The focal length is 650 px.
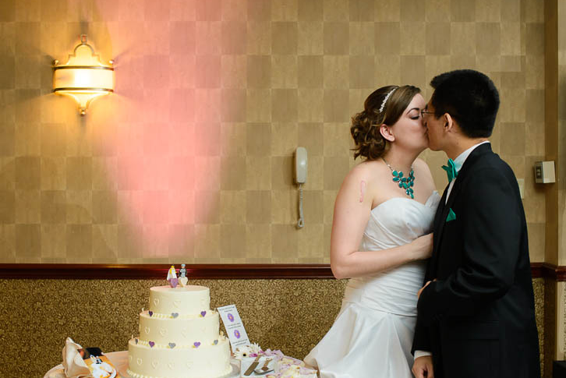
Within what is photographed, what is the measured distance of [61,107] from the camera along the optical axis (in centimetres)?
444

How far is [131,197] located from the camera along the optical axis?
14.5 feet

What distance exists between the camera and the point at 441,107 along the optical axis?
2.41 metres

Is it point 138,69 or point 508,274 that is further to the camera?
point 138,69

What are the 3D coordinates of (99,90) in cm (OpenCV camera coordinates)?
(-124, -66, 434)

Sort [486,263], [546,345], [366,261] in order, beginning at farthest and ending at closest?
[546,345], [366,261], [486,263]

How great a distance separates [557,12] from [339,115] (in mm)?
1571

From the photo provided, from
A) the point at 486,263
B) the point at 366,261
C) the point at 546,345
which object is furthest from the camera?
the point at 546,345

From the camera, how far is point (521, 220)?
2.17 m

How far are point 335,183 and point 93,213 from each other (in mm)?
1678

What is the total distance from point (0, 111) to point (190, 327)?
2757mm

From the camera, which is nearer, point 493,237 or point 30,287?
point 493,237

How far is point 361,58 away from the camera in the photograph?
175 inches

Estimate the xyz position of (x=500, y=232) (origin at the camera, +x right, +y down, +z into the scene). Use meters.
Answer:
(0.70, 0.14, 2.10)

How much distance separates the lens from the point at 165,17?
14.6ft

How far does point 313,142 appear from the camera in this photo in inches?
175

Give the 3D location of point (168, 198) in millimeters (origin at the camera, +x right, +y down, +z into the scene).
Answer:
(-784, 64, 4428)

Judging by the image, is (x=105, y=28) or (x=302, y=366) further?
(x=105, y=28)

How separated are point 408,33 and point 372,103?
1817mm

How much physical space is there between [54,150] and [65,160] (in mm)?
96

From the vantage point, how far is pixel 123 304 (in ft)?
14.4

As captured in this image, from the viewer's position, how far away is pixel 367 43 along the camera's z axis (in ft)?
14.6

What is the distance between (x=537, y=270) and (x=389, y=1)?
209cm
